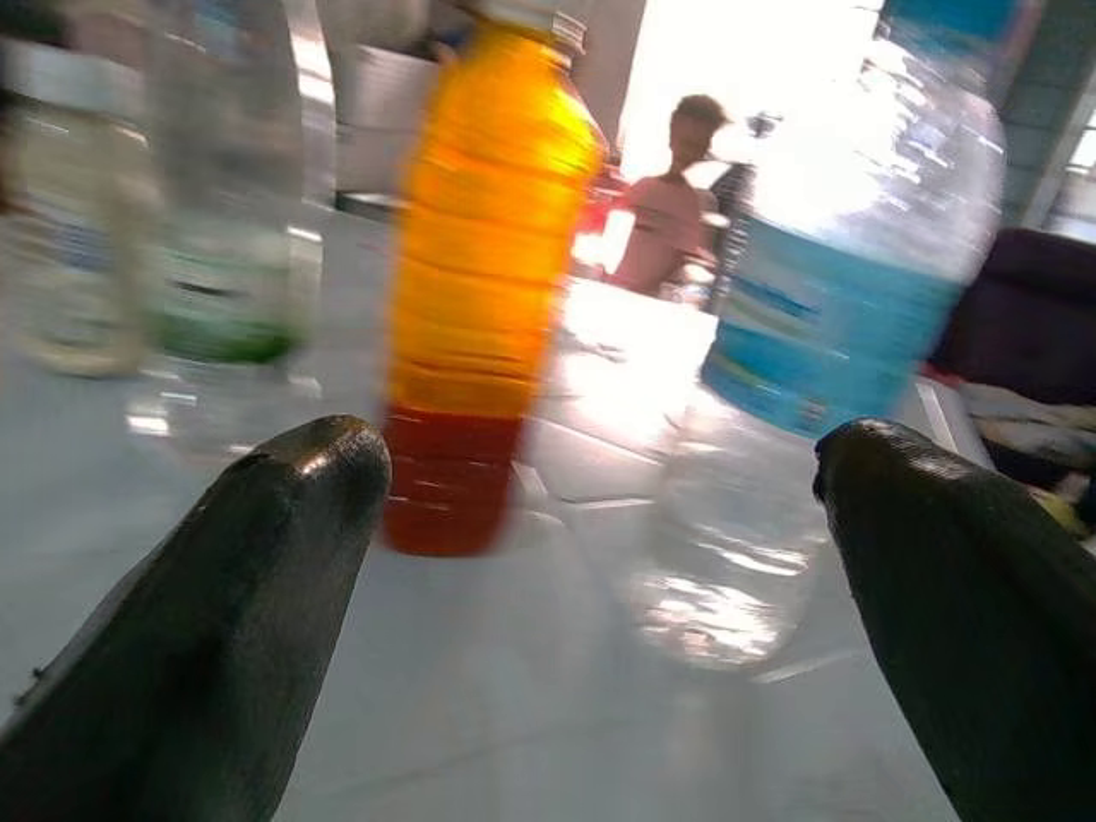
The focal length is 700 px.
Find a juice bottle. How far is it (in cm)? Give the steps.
Position in the image: (471, 291)
Edges: (398, 258), (560, 303)
Size in the image = sqrt((560 - 398)^2 + (303 - 258)^2) = 168 px
Actual size: about 5.4 cm
Depth = focal length * actual size / size in the image = 700 * 5.4 / 168 = 22.5 cm
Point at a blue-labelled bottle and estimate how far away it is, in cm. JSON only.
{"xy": [821, 343], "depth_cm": 18.6}
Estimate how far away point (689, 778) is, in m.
0.188
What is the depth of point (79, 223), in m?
0.294
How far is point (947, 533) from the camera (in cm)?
7.1
